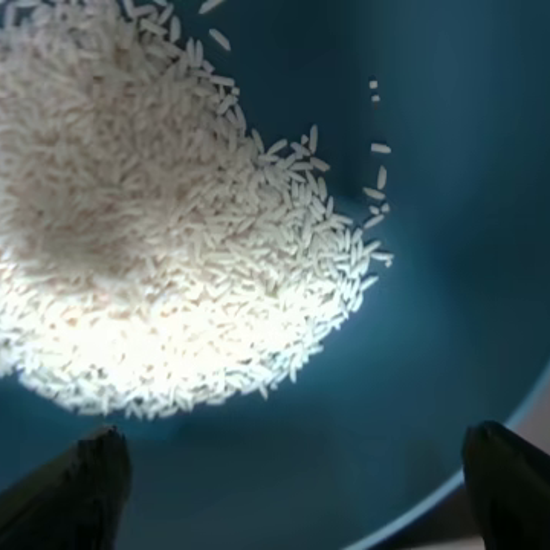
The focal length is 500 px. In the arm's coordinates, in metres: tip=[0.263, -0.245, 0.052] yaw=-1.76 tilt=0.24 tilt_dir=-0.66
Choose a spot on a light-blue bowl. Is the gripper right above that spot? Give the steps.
Light-blue bowl: pixel (307, 471)
Going straight down, the gripper lands at: (269, 344)
Offset right in the picture ≈ 0.008 m
Offset up in the picture ≈ -0.028 m
Picture right, in the arm's axes = (cos(yaw), sin(yaw)) = (cos(-1.76), sin(-1.76)) = (-0.188, -0.982)
Picture up, in the arm's axes = (-sin(yaw), cos(yaw)) = (0.982, -0.188)
Move = offset right × picture right + offset up × picture up = 0.008 × (-0.188, -0.982) + (-0.028) × (0.982, -0.188) = (-0.029, -0.003) m
New position = tip + move = (0.263, -0.245) + (-0.029, -0.003) = (0.234, -0.248) m
Length of the move = √((-0.029)² + (-0.003)²) = 0.029 m
Lined up (within 0.02 m)? 0.029 ≥ 0.02, so no
